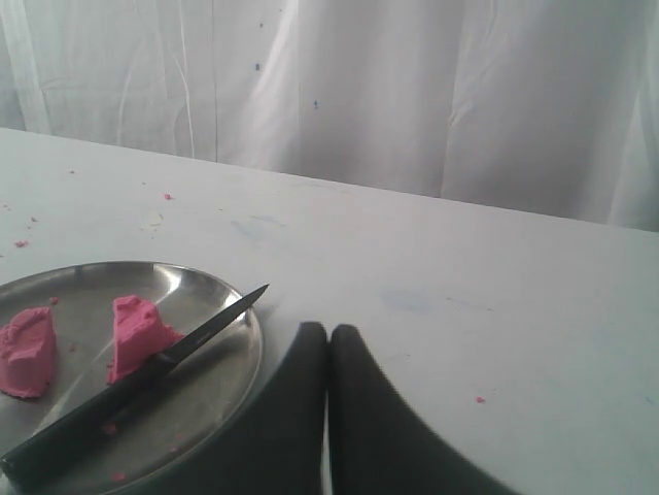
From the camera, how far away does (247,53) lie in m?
0.793

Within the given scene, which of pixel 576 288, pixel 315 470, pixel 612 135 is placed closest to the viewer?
pixel 315 470

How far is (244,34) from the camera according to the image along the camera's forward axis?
0.781 meters

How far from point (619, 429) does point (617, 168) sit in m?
0.440

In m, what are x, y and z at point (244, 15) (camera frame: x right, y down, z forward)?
(-0.126, -0.313, 0.768)

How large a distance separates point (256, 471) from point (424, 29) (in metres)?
0.706

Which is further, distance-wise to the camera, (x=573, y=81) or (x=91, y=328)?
(x=573, y=81)

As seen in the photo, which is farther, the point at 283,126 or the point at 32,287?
the point at 283,126

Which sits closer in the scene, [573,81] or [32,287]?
[32,287]

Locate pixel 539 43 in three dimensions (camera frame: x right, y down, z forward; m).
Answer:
(0.268, -0.229, 0.651)

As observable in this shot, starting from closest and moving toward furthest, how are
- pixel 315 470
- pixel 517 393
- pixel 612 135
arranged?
pixel 315 470 → pixel 517 393 → pixel 612 135

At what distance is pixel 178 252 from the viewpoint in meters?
0.551

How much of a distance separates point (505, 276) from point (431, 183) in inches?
11.19

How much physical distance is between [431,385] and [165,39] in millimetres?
701

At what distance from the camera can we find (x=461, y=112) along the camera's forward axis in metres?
0.718

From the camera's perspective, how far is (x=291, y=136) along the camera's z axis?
2.705 ft

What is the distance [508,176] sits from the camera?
28.80 inches

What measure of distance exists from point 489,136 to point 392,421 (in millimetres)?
697

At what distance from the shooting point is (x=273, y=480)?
0.060 metres

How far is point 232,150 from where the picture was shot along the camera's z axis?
873 mm

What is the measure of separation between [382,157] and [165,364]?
0.518 metres

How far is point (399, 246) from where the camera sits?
0.570 meters

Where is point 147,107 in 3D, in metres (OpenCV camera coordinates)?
(-0.315, -0.203, 0.891)
